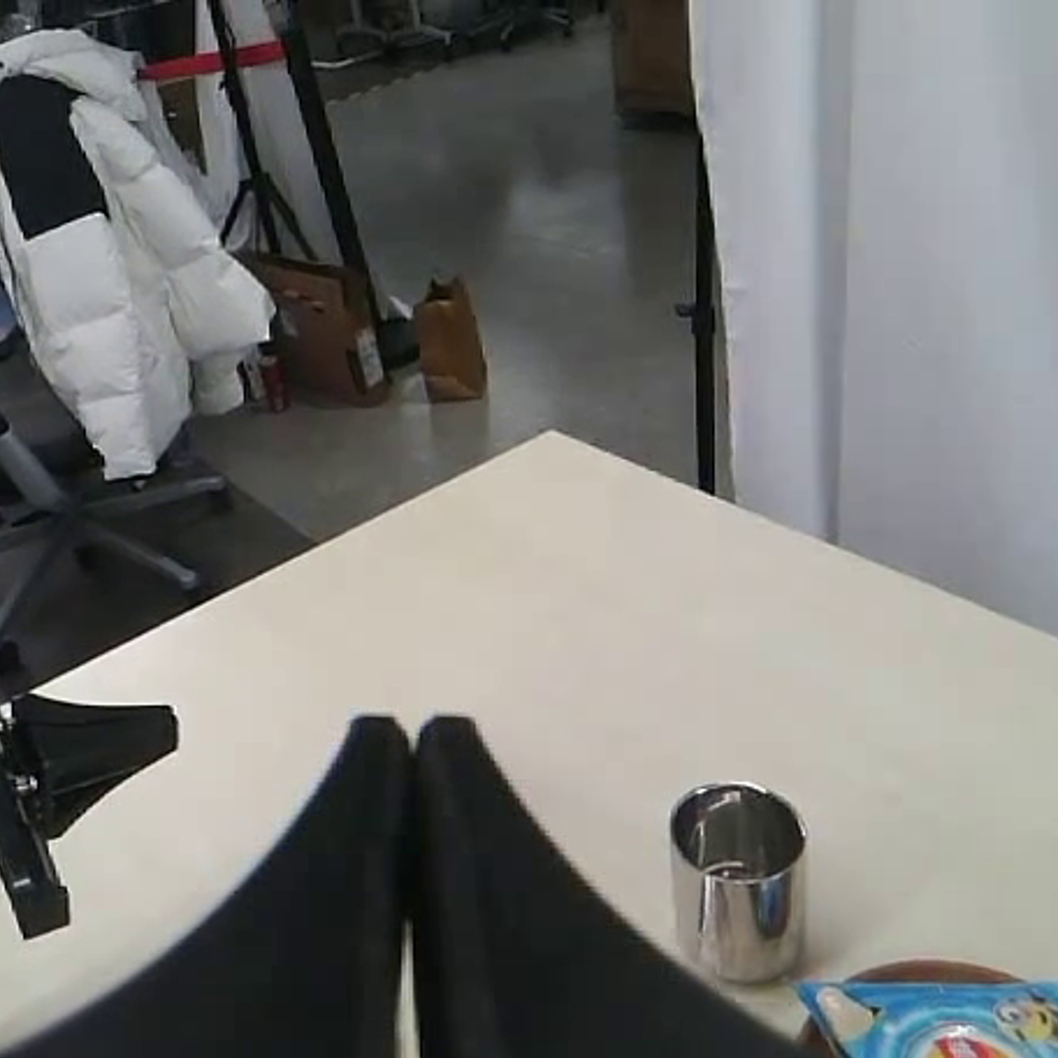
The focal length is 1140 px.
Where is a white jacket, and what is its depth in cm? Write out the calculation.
Position in the image: (96, 230)
Opposite edges: (10, 295), (200, 189)
Size in pixels = sqrt((200 - 10)^2 + (295 - 189)^2) = 218 px
Physical size ≈ 39.2 cm
Distance = focal length * physical size / size in pixels = 1140 * 39.2 / 218 = 205.0 cm
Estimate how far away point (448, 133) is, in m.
4.72
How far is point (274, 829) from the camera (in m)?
0.74
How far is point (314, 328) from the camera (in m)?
2.98
